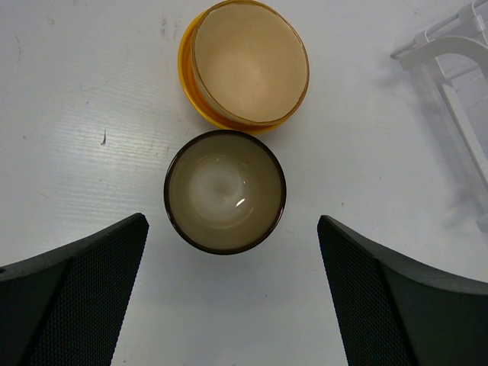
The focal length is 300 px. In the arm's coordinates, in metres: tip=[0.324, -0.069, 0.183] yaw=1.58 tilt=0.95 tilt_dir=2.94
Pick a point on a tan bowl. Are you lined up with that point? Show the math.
Tan bowl: pixel (249, 60)
Where the gripper would land if lowered straight down: (194, 207)
Error right in the picture ≈ 0.053 m
Error up in the picture ≈ 0.154 m
Picture right, in the arm's axes = (cos(yaw), sin(yaw)) = (cos(1.58), sin(1.58)) = (-0.009, 1.000)
Picture up, in the arm's axes = (-sin(yaw), cos(yaw)) = (-1.000, -0.009)
Move = error right × picture right + error up × picture up = 0.053 × (-0.009, 1.000) + 0.154 × (-1.000, -0.009) = (-0.154, 0.052) m
Goal = tip + move = (0.324, -0.069) + (-0.154, 0.052) = (0.170, -0.017) m
Distance to move = √((-0.154)² + 0.052²) = 0.163 m
Lined up (within 0.02 m)? 0.163 ≥ 0.02, so no
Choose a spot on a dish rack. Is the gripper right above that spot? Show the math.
Dish rack: pixel (451, 49)
Where the gripper would land if lowered straight down: (194, 207)
Error right in the picture ≈ 0.212 m
Error up in the picture ≈ 0.144 m
Picture right, in the arm's axes = (cos(yaw), sin(yaw)) = (cos(1.58), sin(1.58)) = (-0.009, 1.000)
Picture up, in the arm's axes = (-sin(yaw), cos(yaw)) = (-1.000, -0.009)
Move = error right × picture right + error up × picture up = 0.212 × (-0.009, 1.000) + 0.144 × (-1.000, -0.009) = (-0.146, 0.211) m
Goal = tip + move = (0.324, -0.069) + (-0.146, 0.211) = (0.178, 0.142) m
Distance to move = √((-0.146)² + 0.211²) = 0.257 m
Lined up (within 0.02 m)? 0.257 ≥ 0.02, so no
